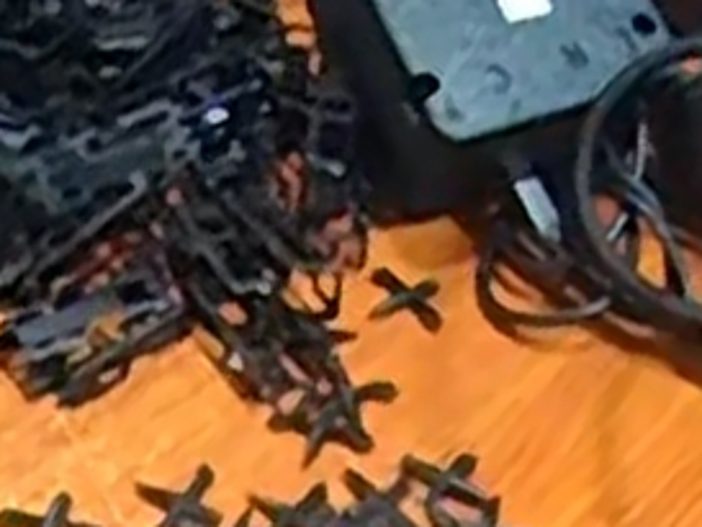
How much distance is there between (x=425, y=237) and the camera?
0.48 metres

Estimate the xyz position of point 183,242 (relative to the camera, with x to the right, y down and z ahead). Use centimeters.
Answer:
(-4.2, -0.5, 45.2)

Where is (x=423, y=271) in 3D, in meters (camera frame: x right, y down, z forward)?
(0.019, 0.002, 0.468)

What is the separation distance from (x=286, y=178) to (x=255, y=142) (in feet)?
0.04

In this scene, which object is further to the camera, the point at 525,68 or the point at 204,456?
the point at 525,68

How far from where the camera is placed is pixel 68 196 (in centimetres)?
44.3

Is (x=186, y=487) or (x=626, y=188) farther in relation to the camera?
(x=626, y=188)

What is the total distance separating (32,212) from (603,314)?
0.14 meters

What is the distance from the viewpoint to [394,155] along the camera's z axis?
48.0 cm

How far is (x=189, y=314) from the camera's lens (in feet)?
1.46

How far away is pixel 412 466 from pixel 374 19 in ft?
0.40

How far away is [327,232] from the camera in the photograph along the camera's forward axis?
468 mm

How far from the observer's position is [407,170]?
1.574 feet

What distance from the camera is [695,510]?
41.2cm

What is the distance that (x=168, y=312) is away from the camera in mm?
446

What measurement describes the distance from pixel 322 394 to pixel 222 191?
66mm

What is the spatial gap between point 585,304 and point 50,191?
13.5 centimetres

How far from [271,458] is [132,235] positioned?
7.5 centimetres

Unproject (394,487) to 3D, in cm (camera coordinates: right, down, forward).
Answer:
(1.0, 5.1, 41.0)

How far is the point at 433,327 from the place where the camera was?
1.490ft
